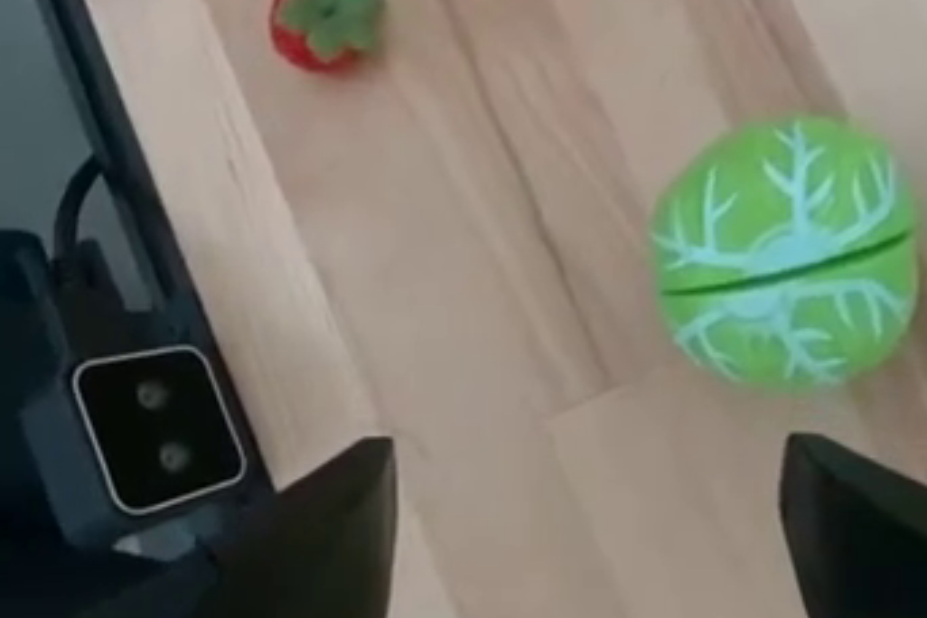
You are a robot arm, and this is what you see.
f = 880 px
Question: To make 'the bright green ball is ___ the camera than the small red strawberry located at <326, 6>' true, which would you put in the blank, farther from or closer to?
[A] closer to
[B] farther from
Answer: A

Question: For an arm entering from the right edge of the camera's view, which of the bright green ball or the small red strawberry located at <326, 6> is first in line?
[A] the small red strawberry
[B] the bright green ball
Answer: B

Question: Starting at the small red strawberry located at <326, 6> in the picture, which horizontal direction leads away from the bright green ball, left or right?
[A] right
[B] left
Answer: B

Question: If a depth map placed the bright green ball at the distance where the small red strawberry located at <326, 6> really is, would the mapped distance for the bright green ball be too high or too low?
[A] too high
[B] too low
Answer: A

Question: If a horizontal line swept down the image from its top edge, which would it touch first, the bright green ball or the small red strawberry located at <326, 6>?
[A] the small red strawberry
[B] the bright green ball
Answer: A

